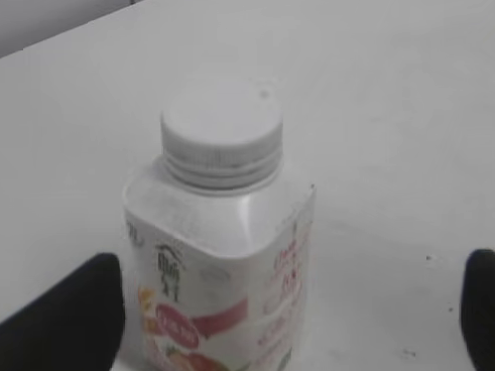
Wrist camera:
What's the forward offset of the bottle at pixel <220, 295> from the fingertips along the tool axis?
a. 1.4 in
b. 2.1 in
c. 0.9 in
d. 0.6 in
a
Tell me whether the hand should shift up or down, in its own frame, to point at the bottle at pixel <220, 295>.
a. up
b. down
b
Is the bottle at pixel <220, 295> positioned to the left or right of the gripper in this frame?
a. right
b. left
b
